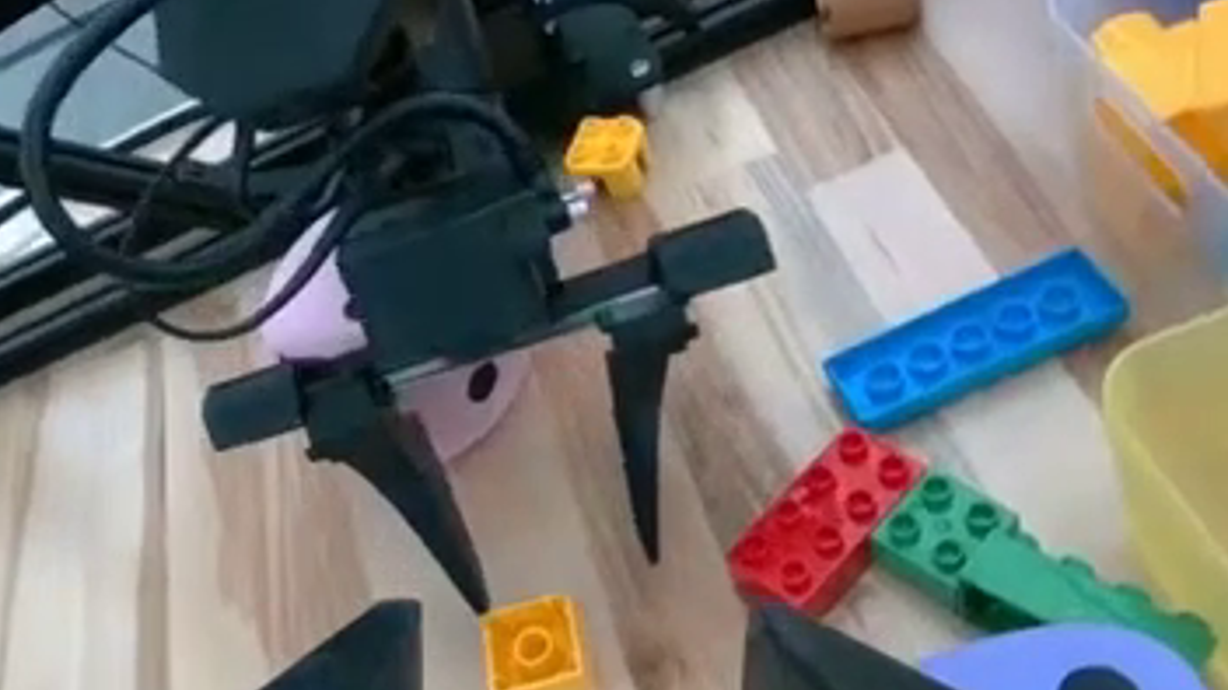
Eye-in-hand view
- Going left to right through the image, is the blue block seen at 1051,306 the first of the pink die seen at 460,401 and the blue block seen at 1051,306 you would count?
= no
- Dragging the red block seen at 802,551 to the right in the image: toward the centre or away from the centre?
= away from the centre
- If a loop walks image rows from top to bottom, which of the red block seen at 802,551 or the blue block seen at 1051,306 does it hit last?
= the red block
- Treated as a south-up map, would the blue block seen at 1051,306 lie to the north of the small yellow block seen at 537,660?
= no
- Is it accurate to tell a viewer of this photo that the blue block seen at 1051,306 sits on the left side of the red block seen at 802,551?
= no
